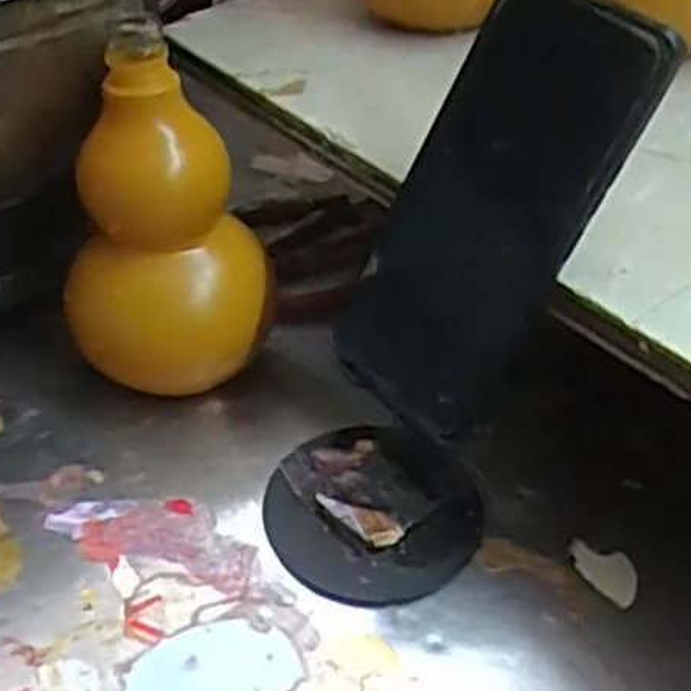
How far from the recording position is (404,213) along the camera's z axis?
403 mm

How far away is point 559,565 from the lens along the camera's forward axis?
42.9cm

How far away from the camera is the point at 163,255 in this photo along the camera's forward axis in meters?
0.463

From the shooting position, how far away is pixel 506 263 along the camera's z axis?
0.370 meters

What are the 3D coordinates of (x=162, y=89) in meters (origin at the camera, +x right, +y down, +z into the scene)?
(-0.079, -0.111, 0.440)

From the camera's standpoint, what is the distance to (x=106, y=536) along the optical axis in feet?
1.438

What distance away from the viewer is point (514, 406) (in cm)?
48.9

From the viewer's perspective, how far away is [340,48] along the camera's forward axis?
1.696 feet

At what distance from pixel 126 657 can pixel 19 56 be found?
24.9 cm

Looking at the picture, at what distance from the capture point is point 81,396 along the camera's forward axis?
51.8cm

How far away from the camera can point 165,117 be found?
444mm

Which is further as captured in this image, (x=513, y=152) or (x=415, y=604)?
(x=415, y=604)

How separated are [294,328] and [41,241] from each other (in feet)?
0.458

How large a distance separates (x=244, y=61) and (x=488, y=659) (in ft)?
0.969

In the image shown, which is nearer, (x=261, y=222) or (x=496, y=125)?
(x=496, y=125)

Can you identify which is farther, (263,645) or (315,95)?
(315,95)

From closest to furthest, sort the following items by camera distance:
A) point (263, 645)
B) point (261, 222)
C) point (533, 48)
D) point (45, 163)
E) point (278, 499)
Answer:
point (533, 48) → point (263, 645) → point (278, 499) → point (45, 163) → point (261, 222)

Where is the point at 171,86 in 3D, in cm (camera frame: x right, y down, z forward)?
(-7.5, -11.2, 44.1)

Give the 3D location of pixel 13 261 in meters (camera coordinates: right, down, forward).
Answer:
(-0.171, -0.043, 0.523)

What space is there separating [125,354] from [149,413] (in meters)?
0.033

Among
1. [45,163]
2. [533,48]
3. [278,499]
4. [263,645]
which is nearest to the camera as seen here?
[533,48]

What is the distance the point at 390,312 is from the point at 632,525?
0.477 feet

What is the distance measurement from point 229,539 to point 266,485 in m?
0.032
